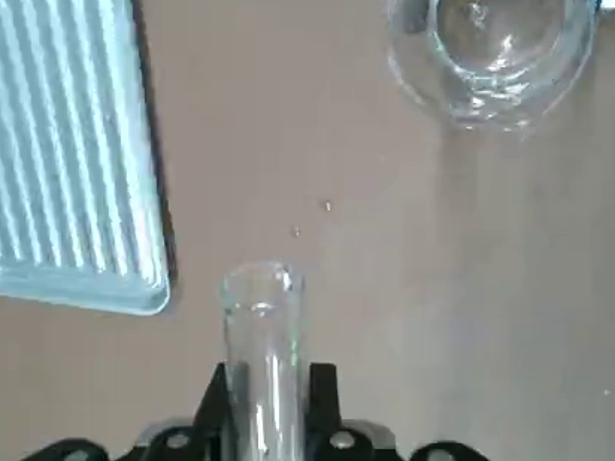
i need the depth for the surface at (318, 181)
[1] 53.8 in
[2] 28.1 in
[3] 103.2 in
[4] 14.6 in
[4] 14.6 in
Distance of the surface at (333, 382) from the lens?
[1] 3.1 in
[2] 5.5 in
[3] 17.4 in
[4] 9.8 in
[2] 5.5 in
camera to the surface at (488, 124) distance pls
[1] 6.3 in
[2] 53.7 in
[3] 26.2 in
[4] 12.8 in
[4] 12.8 in
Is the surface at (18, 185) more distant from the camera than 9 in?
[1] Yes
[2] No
[1] Yes
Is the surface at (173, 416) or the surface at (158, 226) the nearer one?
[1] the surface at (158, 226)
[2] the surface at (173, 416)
[1] the surface at (158, 226)
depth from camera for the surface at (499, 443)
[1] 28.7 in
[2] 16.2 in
[2] 16.2 in
